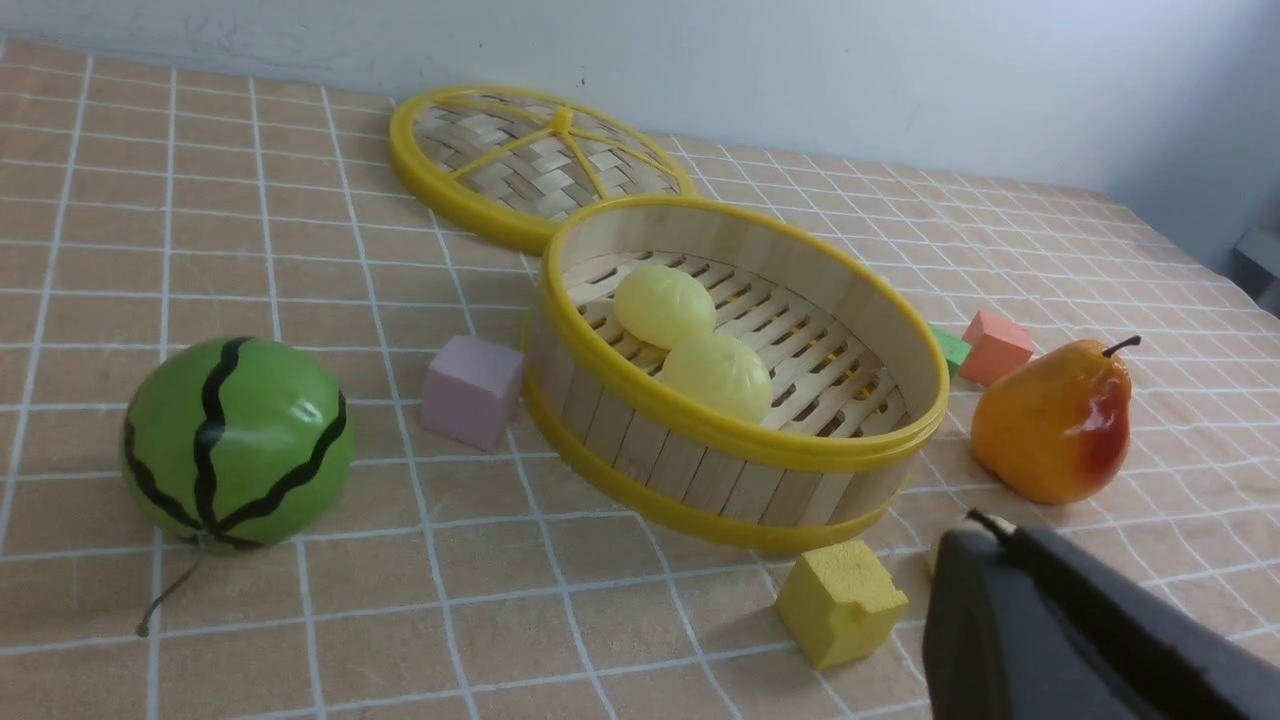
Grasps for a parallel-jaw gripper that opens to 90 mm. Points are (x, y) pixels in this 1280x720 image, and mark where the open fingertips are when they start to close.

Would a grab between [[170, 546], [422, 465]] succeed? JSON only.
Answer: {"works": false, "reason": "slips"}

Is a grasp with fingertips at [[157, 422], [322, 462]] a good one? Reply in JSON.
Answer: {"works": false, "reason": "too_narrow"}

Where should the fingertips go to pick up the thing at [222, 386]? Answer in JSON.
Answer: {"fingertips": [[91, 445], [374, 445]]}

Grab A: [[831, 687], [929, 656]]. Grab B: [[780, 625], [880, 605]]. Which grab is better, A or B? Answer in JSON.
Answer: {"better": "B", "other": "slips"}

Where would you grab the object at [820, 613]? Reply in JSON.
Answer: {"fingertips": [[774, 650], [916, 633]]}

